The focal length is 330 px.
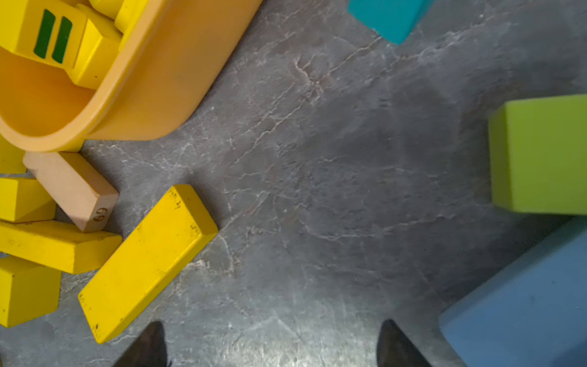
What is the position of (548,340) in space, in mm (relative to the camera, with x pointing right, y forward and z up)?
(76, 110, -43)

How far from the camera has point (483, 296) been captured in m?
0.118

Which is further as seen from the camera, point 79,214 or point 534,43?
point 79,214

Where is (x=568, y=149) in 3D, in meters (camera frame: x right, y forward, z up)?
(0.074, 0.095, 0.009)

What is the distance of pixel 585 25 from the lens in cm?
11.7

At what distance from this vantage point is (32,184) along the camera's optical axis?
198 millimetres

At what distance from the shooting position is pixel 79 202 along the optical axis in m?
0.185

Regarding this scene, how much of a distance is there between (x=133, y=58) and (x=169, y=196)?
73 mm

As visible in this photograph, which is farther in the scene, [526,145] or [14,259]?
[14,259]

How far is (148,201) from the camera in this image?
0.607ft

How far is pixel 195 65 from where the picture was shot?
0.452 feet

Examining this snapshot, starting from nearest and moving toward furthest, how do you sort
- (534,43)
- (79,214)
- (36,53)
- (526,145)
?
(526,145) < (534,43) < (36,53) < (79,214)

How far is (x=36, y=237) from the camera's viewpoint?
0.176m

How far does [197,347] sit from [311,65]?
0.143 m

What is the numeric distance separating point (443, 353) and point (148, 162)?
165 millimetres

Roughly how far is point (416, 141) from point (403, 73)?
0.026m

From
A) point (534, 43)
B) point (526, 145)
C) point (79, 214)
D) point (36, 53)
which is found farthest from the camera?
point (79, 214)

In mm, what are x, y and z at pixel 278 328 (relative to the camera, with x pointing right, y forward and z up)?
(-8, 157, -61)

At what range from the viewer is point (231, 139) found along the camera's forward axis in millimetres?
166

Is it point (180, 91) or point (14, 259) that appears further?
point (14, 259)

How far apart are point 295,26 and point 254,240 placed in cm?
9.7

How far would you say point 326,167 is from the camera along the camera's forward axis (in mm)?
149

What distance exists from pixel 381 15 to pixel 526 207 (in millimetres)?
84
